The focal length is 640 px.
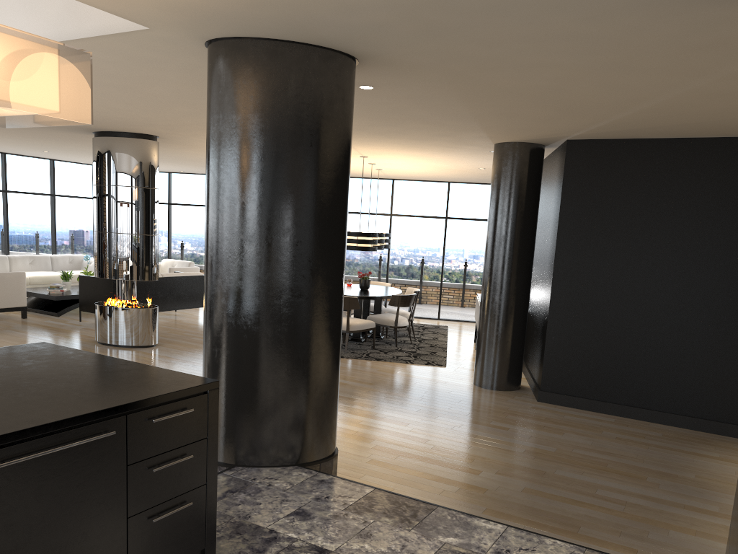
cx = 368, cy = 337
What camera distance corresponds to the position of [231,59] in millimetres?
3592

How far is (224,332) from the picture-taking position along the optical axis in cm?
386

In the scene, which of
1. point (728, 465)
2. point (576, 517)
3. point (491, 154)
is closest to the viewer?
point (576, 517)

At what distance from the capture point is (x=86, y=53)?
2292 millimetres

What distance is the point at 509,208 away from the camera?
22.7 feet

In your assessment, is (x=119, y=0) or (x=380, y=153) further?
(x=380, y=153)

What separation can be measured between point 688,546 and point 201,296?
363 inches

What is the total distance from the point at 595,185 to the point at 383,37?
3.65 m

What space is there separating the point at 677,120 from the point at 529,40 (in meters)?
2.51

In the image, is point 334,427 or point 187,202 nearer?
point 334,427

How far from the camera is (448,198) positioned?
1246cm

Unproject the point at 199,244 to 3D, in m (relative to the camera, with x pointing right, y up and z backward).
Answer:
(-3.89, 2.14, -14.64)

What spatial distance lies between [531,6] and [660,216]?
387 centimetres

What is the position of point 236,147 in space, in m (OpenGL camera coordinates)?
(-0.76, 1.10, -3.66)

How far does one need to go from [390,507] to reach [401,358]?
519cm

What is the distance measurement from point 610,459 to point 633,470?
9.6 inches

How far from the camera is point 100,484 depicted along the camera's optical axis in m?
2.19

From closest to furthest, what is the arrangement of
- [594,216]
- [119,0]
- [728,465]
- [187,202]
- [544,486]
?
[119,0] → [544,486] → [728,465] → [594,216] → [187,202]

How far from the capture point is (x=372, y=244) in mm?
9066

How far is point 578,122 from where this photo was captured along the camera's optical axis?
217 inches

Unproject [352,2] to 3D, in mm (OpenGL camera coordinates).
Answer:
(-74, 1530, -2904)

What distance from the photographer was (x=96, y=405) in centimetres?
219

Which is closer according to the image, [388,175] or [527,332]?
[527,332]
